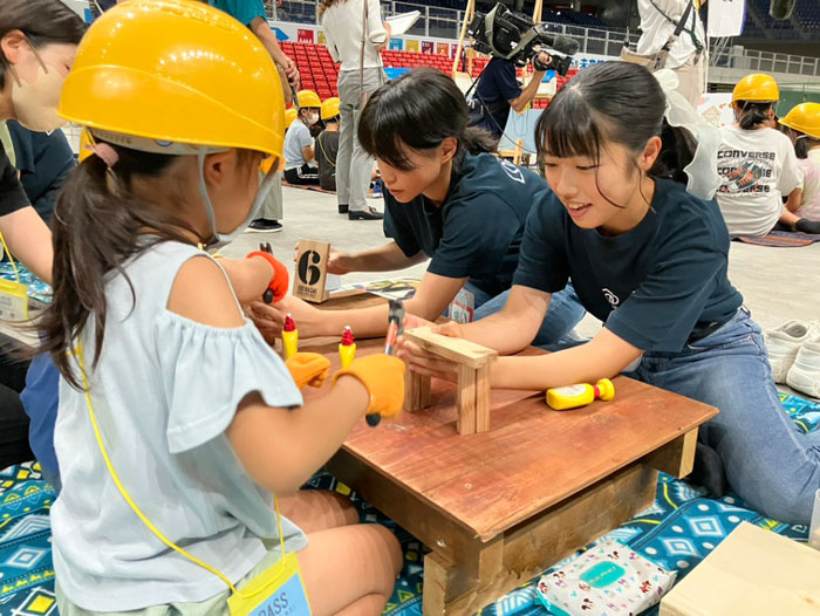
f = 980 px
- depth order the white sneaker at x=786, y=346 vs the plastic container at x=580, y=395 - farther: The white sneaker.
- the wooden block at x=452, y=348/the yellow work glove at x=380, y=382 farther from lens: The wooden block.
